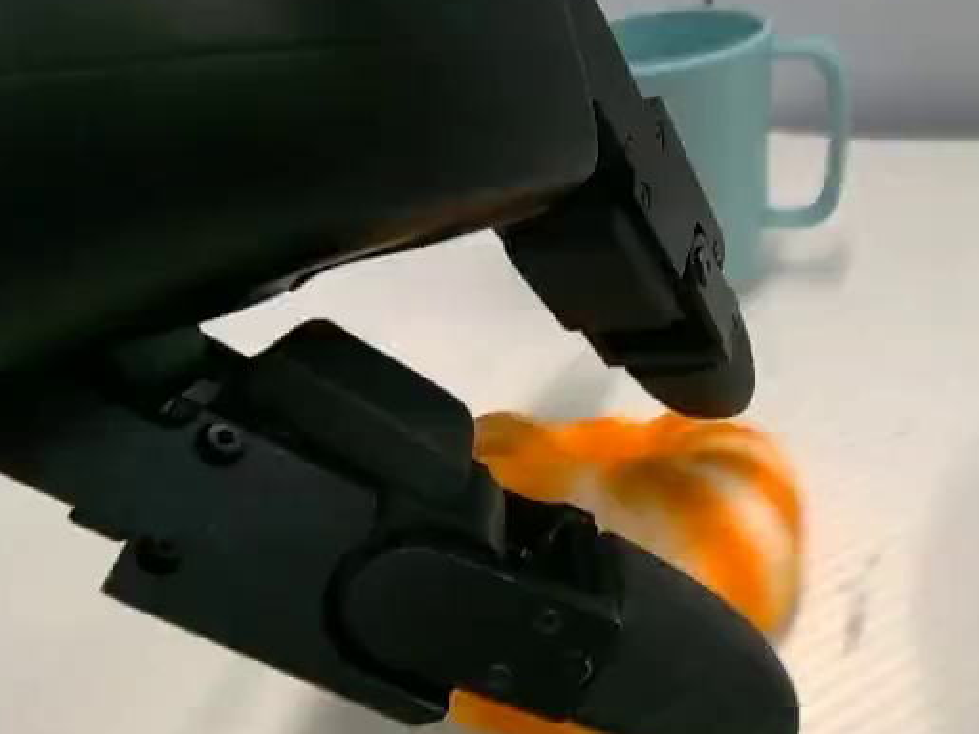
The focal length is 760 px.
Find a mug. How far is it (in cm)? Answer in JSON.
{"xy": [706, 60], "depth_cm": 23.8}
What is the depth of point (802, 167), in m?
0.40
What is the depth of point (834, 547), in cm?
20.3
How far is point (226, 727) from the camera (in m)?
0.18
